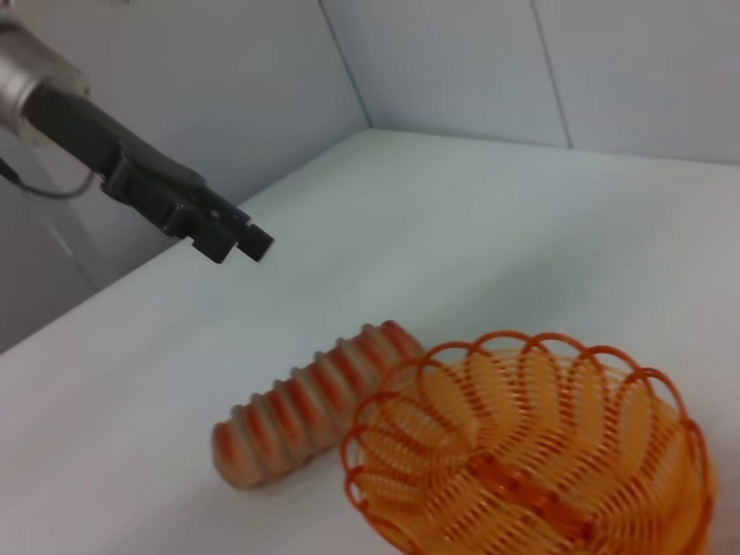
Estimate depth: pixel column 522, row 387. In centimetres, please. Estimated at 41.6 cm.
How much distance separates the camera from the bread (centimetres)? Not visible? Then just say "none". It's roughly 45.0 cm from the lens.
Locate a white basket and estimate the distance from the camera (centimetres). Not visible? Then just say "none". none
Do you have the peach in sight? Nope
Point to the basket, then give the depth in centimetres. Not visible? Then just say "none". column 520, row 464, 38.5 cm
